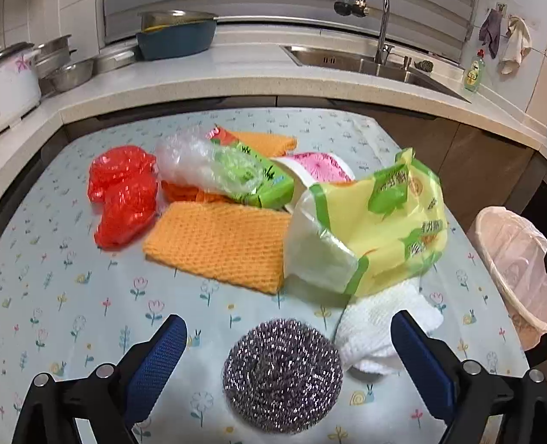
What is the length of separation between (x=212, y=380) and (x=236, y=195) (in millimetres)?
154

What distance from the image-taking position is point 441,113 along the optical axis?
0.525 metres

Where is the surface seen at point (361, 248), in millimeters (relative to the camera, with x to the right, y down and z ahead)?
(64, 19, 184)

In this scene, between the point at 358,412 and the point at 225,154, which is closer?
the point at 358,412

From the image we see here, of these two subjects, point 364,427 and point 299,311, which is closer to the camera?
point 364,427

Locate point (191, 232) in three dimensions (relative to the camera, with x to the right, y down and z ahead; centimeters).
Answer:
(-7.6, 0.9, 23.7)

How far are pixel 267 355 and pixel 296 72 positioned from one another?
0.533 m

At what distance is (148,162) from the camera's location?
0.902ft

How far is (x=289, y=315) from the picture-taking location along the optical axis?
199 mm

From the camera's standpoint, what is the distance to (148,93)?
44.5cm

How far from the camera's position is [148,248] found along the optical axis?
0.223 metres

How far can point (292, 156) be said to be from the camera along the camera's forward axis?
27.6cm

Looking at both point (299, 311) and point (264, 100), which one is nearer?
point (299, 311)

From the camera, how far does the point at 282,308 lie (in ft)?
0.665

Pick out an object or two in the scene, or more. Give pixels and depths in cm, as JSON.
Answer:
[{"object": "white paper towel", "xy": [380, 329], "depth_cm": 15.4}, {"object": "red plastic bag", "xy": [123, 196], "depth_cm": 22.8}]

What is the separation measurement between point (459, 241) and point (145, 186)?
35.7cm

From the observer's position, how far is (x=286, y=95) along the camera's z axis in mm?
500

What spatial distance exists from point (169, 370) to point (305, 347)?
3.16 inches
